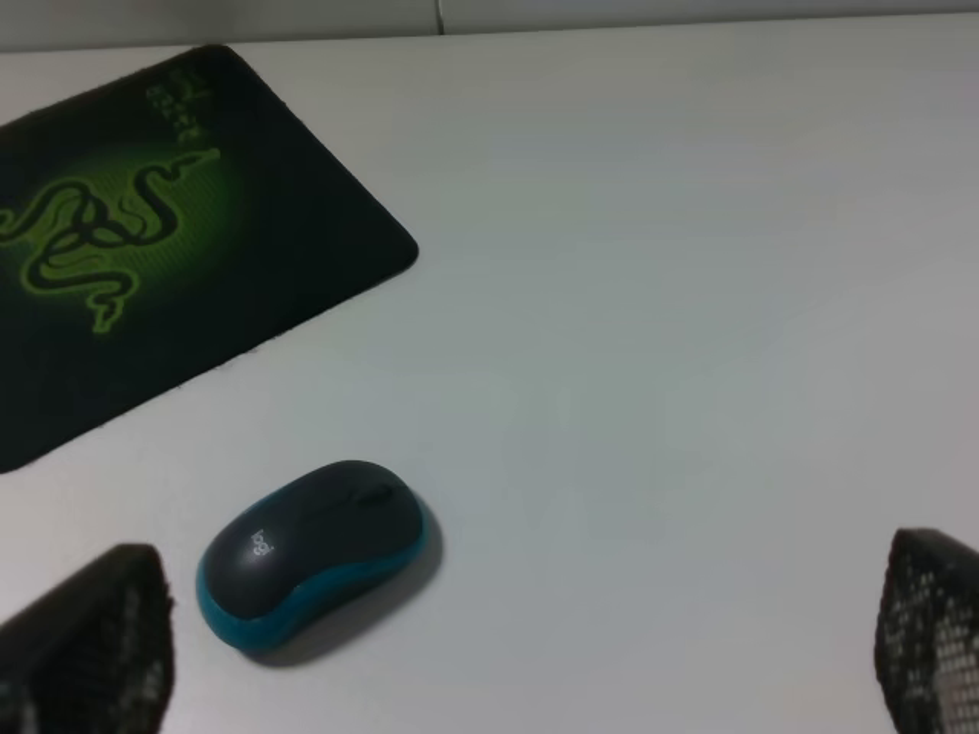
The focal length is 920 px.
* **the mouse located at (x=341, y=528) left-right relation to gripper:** Left.
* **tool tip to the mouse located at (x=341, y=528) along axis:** 8.9 in.
